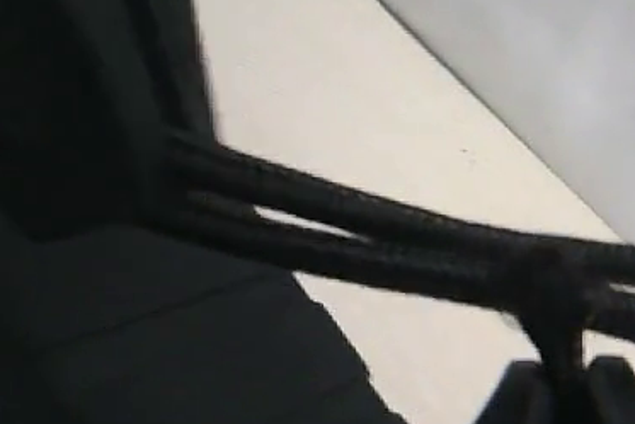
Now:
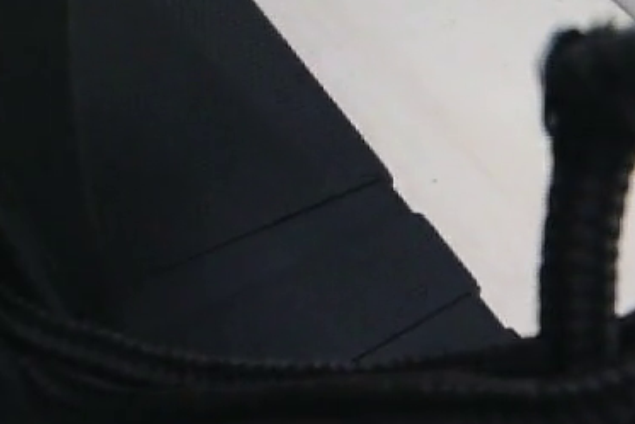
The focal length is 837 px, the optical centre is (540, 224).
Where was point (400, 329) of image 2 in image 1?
[298, 411]
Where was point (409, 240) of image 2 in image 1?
[310, 327]
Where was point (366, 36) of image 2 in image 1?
[268, 137]
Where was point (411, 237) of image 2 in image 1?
[312, 324]
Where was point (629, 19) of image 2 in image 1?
[515, 141]
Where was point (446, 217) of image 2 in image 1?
[336, 312]
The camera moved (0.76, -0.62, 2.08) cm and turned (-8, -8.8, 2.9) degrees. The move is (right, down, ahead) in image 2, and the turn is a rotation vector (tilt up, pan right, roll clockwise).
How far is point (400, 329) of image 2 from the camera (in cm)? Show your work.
Match in image 1: (298, 411)
Lens distortion: small
Corrected for the turn = (298, 411) rotated by (8, 8.8, -2.9) degrees = (442, 295)
Disparity in x = 442 - 400 = 42 px
Pixels from centre = 442 - 540 = -98 px
Depth = (focal length * move right - pixels from centre * move ahead) / disparity = (837 * 0.76 - (-98) * 2.08) / 42 = (636.12 - (-203.84)) / 42 = 839.96 / 42 = 20.0 cm
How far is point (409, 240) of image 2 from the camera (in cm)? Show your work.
Match in image 1: (310, 327)
Lens distortion: small
Corrected for the turn = (310, 327) rotated by (8, 8.8, -2.9) degrees = (447, 216)
Disparity in x = 447 - 409 = 38 px
Pixels from centre = 447 - 540 = -93 px
Depth = (focal length * move right - pixels from centre * move ahead) / disparity = (837 * 0.76 - (-93) * 2.08) / 38 = (636.12 - (-193.44)) / 38 = 829.56 / 38 = 21.8 cm
